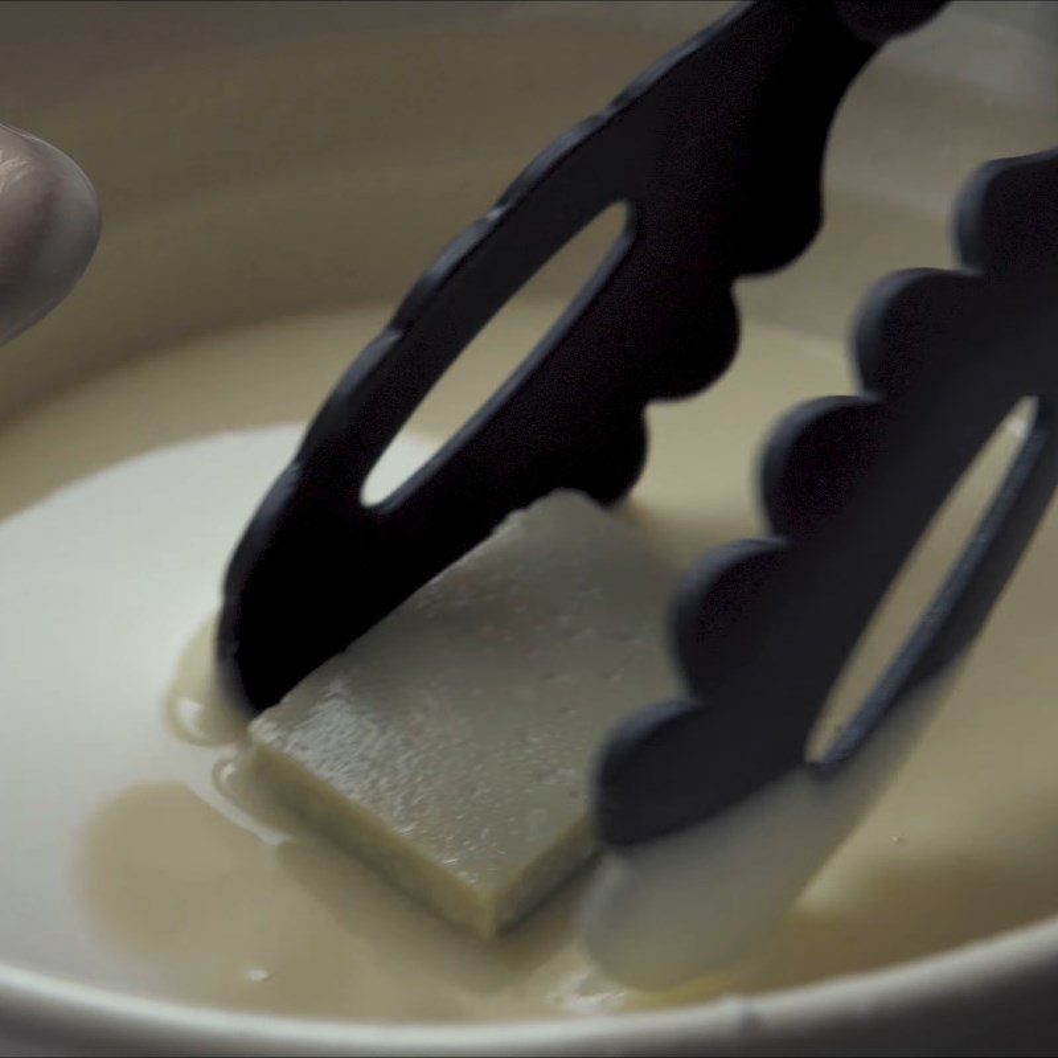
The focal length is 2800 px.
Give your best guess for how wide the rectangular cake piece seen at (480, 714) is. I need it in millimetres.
32 millimetres
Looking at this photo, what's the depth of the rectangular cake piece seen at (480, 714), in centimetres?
30.6 centimetres
